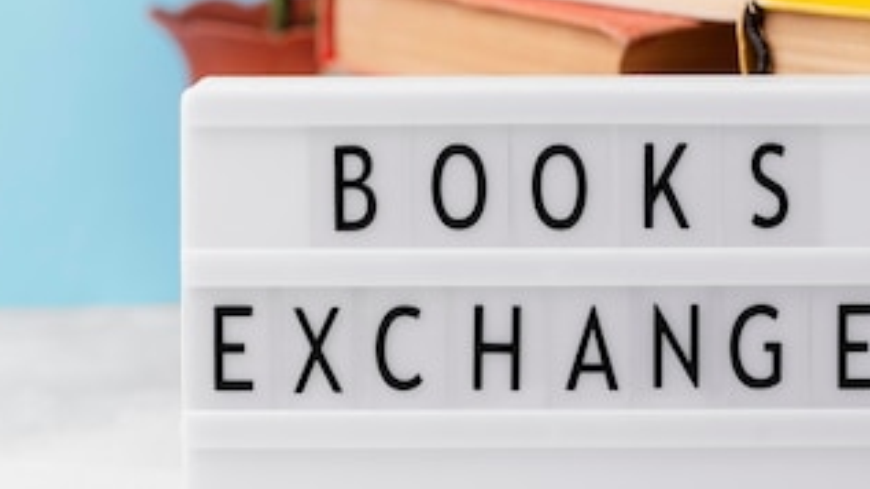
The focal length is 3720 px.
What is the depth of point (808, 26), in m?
0.797
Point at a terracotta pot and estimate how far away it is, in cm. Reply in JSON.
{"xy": [240, 39], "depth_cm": 100.6}
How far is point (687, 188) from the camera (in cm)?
76.4
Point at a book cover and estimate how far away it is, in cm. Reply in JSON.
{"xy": [500, 34], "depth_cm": 88.7}
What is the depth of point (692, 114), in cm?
76.3
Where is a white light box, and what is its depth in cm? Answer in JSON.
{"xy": [550, 342], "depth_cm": 76.4}
